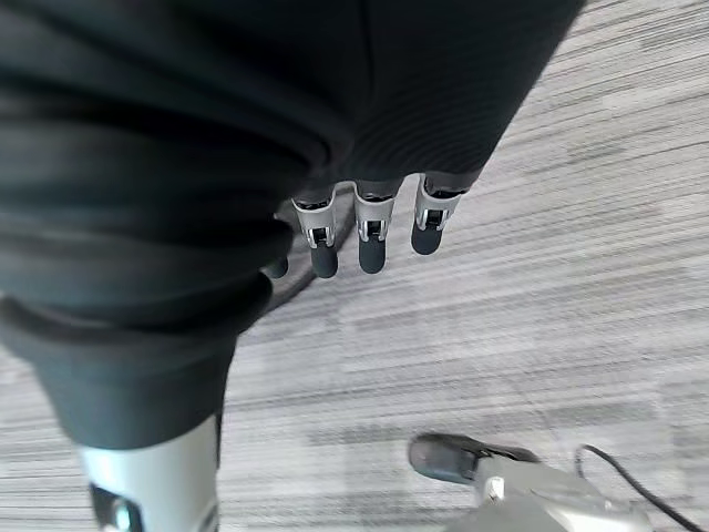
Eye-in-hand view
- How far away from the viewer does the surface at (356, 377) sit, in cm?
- 62.4 cm.
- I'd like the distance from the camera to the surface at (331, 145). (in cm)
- 7.1 cm.
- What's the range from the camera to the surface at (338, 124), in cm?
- 6.6 cm.
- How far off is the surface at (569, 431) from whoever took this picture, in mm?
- 551 mm.
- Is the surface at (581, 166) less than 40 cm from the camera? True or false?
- False.
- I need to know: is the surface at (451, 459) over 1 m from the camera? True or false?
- False.
